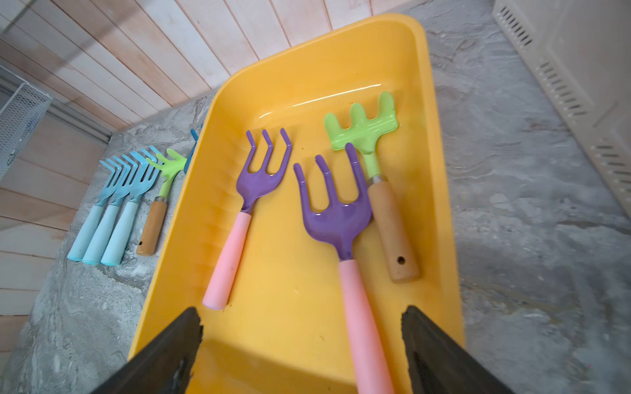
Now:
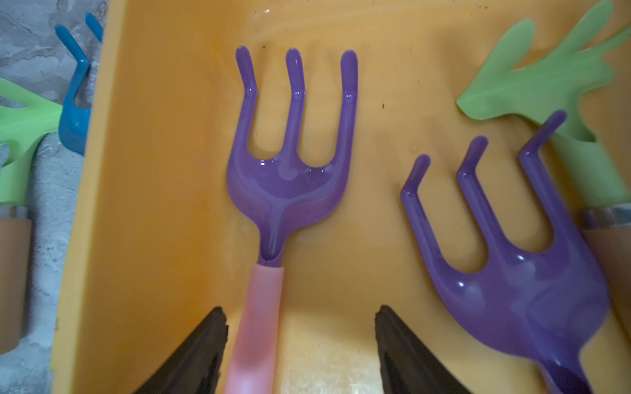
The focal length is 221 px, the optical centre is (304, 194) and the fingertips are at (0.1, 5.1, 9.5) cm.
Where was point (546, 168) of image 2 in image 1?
[361, 167]
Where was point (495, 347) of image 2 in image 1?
[319, 240]
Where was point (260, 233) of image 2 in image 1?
[243, 200]
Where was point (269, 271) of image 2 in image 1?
[241, 214]
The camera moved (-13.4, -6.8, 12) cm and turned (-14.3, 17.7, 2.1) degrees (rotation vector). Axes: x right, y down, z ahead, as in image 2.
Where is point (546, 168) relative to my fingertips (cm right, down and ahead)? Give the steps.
Same point in image 1: (361, 167)
Lens distortion: small
With the camera's turn undone = (361, 167) rotated by (14.3, -17.7, -2.1) degrees = (290, 108)
Shift in x = 290 - 546 = -256 px
Pixels from centre = 290 - 304 = -14 px
Depth = (focal length * move right - pixels from centre * move ahead) / shift = (221 * (-13.4) - (-14) * 12) / (-256) = (-2961.4 - (-168)) / (-256) = -2793.4 / (-256) = 10.9 cm
Right of the camera = (x - centre x) * depth / focal length = (546 - 304) * 10.9 / 221 = 11.9 cm
Down from the camera = (y - centre y) * depth / focal length = (168 - 194) * 10.9 / 221 = -1.3 cm
Offset = (right, down, depth) - fingertips = (11.9, -1.3, 10.9) - (0.1, 5.1, 9.5) = (11.8, -6.4, 1.4) cm
Is that point where the fingertips would close? no
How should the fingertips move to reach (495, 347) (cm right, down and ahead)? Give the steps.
Same point in image 1: (319, 240)
Lens distortion: small
With the camera's turn undone = (319, 240) rotated by (14.3, -17.7, -2.1) degrees = (250, 185)
Shift in x = 250 - 495 = -245 px
Pixels from centre = 250 - 304 = -54 px
Depth = (focal length * move right - pixels from centre * move ahead) / shift = (221 * (-13.4) - (-54) * 12) / (-245) = (-2961.4 - (-648)) / (-245) = -2313.4 / (-245) = 9.4 cm
Right of the camera ~ 8.2 cm
Down from the camera ~ 6.1 cm
Offset = (right, down, depth) - fingertips = (8.2, 6.1, 9.4) - (0.1, 5.1, 9.5) = (8.1, 1.0, -0.1) cm
Is that point where the fingertips would close? no
